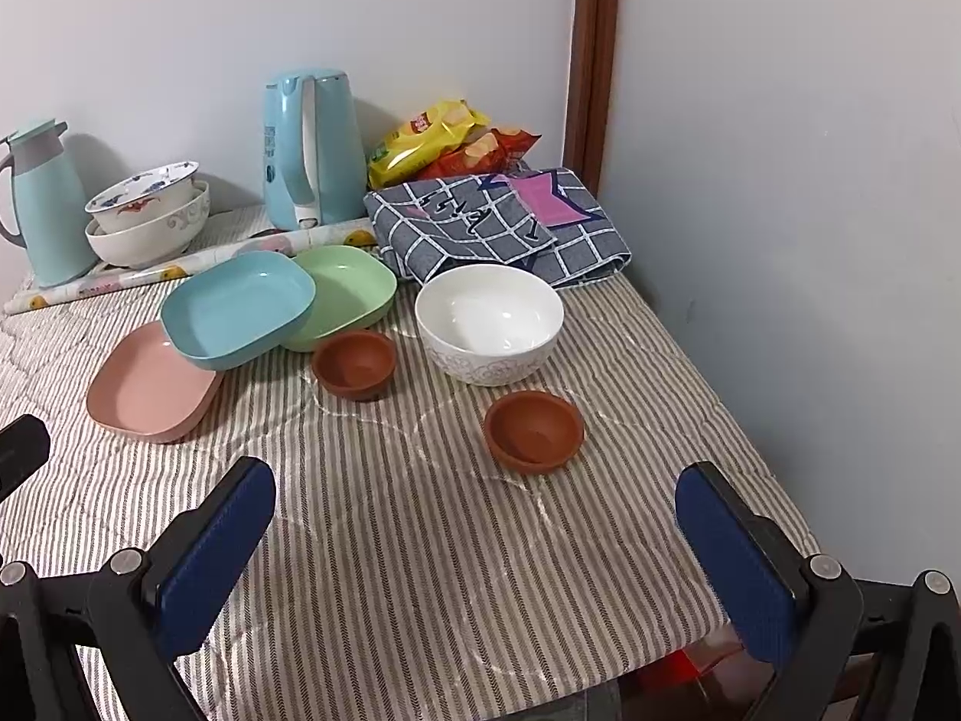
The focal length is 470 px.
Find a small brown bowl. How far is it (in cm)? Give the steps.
Pixel: (532, 429)
Edge pixels: (484, 433), (584, 433)
Apparent size = 584 - 484 = 100 px
Actual size ~ 7.1 cm
Distance = focal length * actual size / apparent size = 470 * 7.1 / 100 = 33.4 cm
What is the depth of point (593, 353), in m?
0.429
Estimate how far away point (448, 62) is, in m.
0.632
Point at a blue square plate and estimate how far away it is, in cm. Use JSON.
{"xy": [239, 308], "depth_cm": 40.9}
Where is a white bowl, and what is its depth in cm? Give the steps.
Pixel: (490, 325)
Edge pixels: (418, 325), (562, 325)
Apparent size = 562 - 418 = 144 px
Actual size ~ 11.7 cm
Distance = focal length * actual size / apparent size = 470 * 11.7 / 144 = 38.2 cm
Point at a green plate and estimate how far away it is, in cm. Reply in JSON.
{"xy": [353, 284], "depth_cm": 49.0}
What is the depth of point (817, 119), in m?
0.324
